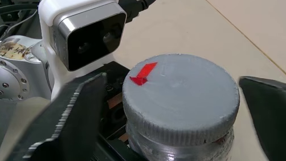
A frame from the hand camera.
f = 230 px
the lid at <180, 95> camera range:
9 cm
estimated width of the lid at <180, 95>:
5 cm
